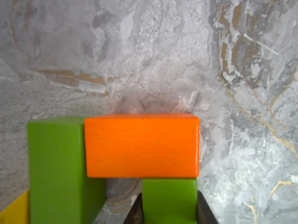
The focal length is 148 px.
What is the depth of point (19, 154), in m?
0.11
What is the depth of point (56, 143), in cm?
7.5
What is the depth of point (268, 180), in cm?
10.4
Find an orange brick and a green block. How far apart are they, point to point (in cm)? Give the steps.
Orange brick: pixel (142, 145), depth ~ 7.5 cm
Green block: pixel (169, 208), depth ~ 7.7 cm
Difference across the image ~ 3.4 cm
Depth difference = 7.7 - 7.5 = 0.2 cm
Total distance = sqrt(difference across the image**2 + depth difference**2) = sqrt(3.4**2 + 0.2**2) = 3.4 cm
